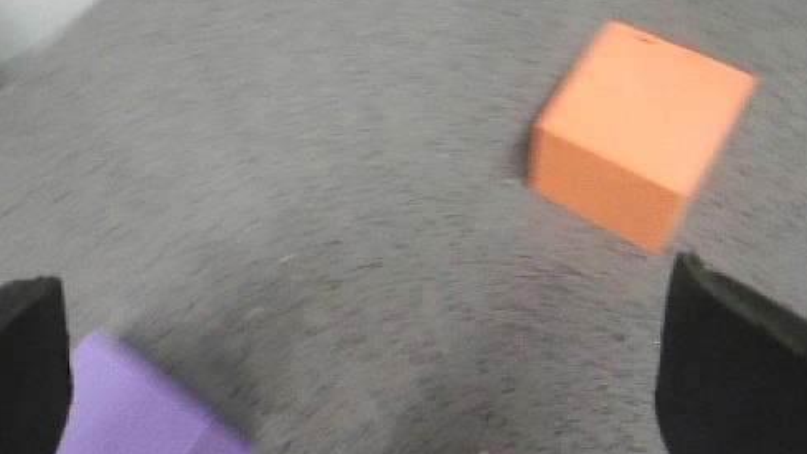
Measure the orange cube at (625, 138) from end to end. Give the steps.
True size ≈ 8.0 cm
Edge pixels: (583, 214), (677, 46)
Size in pixels = √((677 - 583)² + (214 - 46)²) = 193 px
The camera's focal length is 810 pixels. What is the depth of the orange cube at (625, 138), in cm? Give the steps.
Depth = focal length · true size / size in pixels = 810 · 8.0 / 193 = 33.6 cm
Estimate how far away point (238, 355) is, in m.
0.35
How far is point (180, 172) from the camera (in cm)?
40.5
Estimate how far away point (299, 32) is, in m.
0.44
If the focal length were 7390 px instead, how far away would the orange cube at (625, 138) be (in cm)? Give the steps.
Depth = focal length · true size / size in pixels = 7390 · 8.0 / 193 = 306.3 cm
